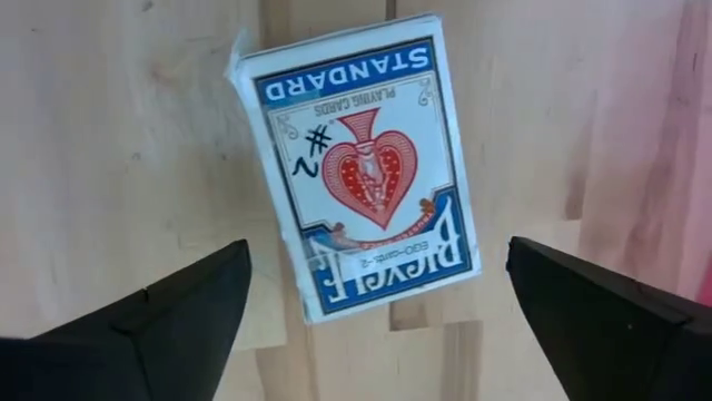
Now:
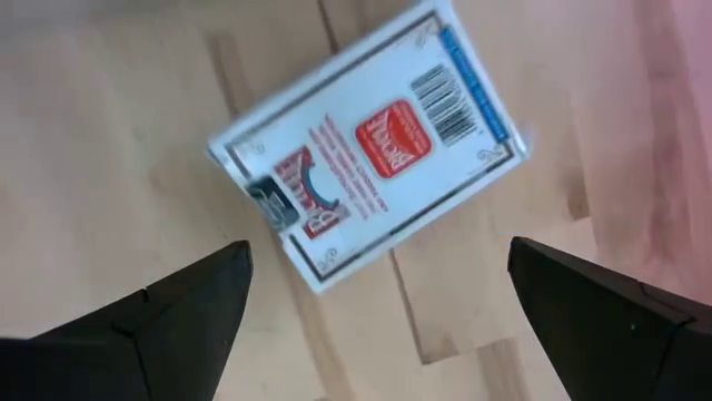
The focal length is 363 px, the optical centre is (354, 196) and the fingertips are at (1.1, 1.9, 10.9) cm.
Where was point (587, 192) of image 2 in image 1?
[585, 195]
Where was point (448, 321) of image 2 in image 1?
[426, 292]
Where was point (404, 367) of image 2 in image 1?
[370, 331]
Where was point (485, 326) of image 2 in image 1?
[459, 307]
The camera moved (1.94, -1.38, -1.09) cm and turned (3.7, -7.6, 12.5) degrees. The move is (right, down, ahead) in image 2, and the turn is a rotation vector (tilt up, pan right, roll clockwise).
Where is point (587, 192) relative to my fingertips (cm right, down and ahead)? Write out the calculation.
Match in image 1: (585, 195)
Lens distortion: small
With the camera's turn undone = (585, 195) rotated by (-3.7, 7.6, -12.5) degrees = (654, 159)
Shift in x = 654 - 587 = 67 px
Pixels from centre = 654 - 354 = 300 px
Depth = (focal length × move right - pixels from centre × move ahead) / shift = (363 × 1.94 - 300 × (-1.09)) / 67 = (704.22 - (-327)) / 67 = 1031.22 / 67 = 15.4 cm
Right of the camera = (x - centre x) × depth / focal length = (587 - 354) × 15.4 / 363 = 9.9 cm
Down from the camera = (y - centre y) × depth / focal length = (192 - 196) × 15.4 / 363 = -0.2 cm
From the fingertips = (right, down, depth) - fingertips = (9.9, -0.2, 15.4) - (1.1, 1.9, 10.9) = (8.8, -2.1, 4.5) cm
Would closing now pinch that exact spot? no
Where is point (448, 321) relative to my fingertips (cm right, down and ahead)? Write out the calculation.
Match in image 1: (426, 292)
Lens distortion: small
With the camera's turn undone = (426, 292) rotated by (-3.7, 7.6, -12.5) degrees = (502, 297)
Shift in x = 502 - 448 = 54 px
Pixels from centre = 502 - 354 = 148 px
Depth = (focal length × move right - pixels from centre × move ahead) / shift = (363 × 1.94 - 148 × (-1.09)) / 54 = (704.22 - (-161.32)) / 54 = 865.54 / 54 = 16.0 cm
Right of the camera = (x - centre x) × depth / focal length = (448 - 354) × 16.0 / 363 = 4.1 cm
Down from the camera = (y - centre y) × depth / focal length = (321 - 196) × 16.0 / 363 = 5.5 cm
From the fingertips = (right, down, depth) - fingertips = (4.1, 5.5, 16.0) - (1.1, 1.9, 10.9) = (3.0, 3.6, 5.1) cm
Would closing now pinch that exact spot? no
